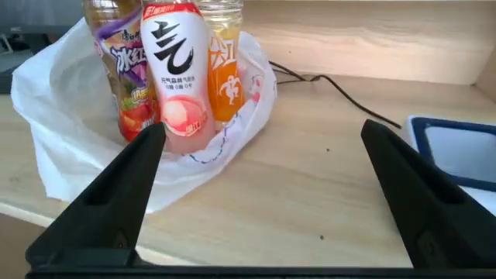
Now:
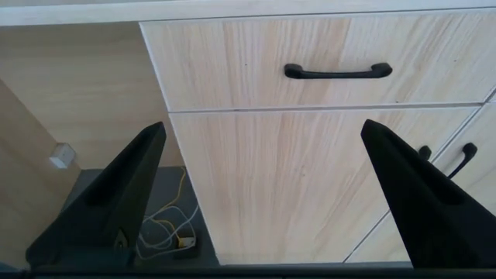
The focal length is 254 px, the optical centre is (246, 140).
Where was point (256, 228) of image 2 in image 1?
out of view
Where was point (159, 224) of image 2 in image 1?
out of view
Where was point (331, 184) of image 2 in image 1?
out of view
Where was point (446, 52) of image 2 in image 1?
out of view
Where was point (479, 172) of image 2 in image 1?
out of view
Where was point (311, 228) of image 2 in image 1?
out of view
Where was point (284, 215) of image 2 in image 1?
out of view
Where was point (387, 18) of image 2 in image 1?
out of view
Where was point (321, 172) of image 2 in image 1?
out of view
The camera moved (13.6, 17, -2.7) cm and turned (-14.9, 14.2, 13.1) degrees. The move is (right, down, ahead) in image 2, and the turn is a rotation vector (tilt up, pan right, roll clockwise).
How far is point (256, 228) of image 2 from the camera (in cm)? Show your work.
Same point in image 1: out of view, so can't triangulate
Depth ≈ 66.0 cm
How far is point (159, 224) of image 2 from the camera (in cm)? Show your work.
Same point in image 1: out of view, so can't triangulate
Depth ≈ 115.3 cm
